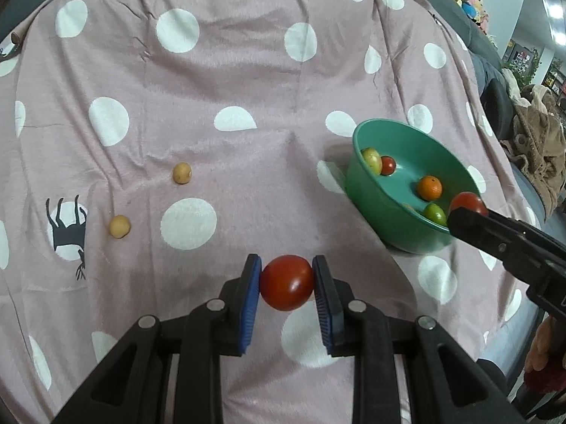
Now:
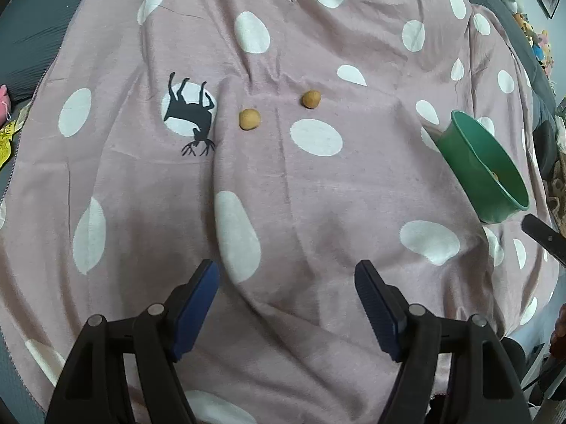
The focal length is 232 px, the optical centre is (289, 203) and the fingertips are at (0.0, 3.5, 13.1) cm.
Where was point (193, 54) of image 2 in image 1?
[60, 169]
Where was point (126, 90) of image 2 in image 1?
[24, 223]
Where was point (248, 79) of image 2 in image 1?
[116, 174]
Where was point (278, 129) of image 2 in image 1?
[148, 227]
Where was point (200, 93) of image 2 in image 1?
[75, 210]
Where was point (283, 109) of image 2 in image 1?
[155, 196]
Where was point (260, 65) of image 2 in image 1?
[122, 156]
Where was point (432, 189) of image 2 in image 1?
[335, 248]
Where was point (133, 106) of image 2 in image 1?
[32, 239]
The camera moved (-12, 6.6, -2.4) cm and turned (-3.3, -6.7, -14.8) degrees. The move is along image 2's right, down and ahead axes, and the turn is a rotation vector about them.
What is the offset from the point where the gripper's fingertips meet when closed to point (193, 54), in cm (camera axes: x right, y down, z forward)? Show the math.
In image 1: (60, 169)
Lens distortion: too large to triangulate
Estimated depth: about 22.4 cm
Right of the camera: about -11.8 cm
Down from the camera: about -18.5 cm
From the fingertips = (right, down, depth) - fingertips = (-11.8, -18.5, 22.4) - (0.0, 3.5, 13.1) = (-11.8, -22.0, 9.3) cm
Between the fingers? no
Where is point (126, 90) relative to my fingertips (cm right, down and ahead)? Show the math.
In image 1: (24, 223)
Lens distortion: too large to triangulate
Estimated depth: about 19.8 cm
Right of the camera: about -19.1 cm
Down from the camera: about -13.3 cm
From the fingertips = (right, down, depth) - fingertips = (-19.1, -13.3, 19.8) - (0.0, 3.5, 13.1) = (-19.1, -16.8, 6.7) cm
Between the fingers? no
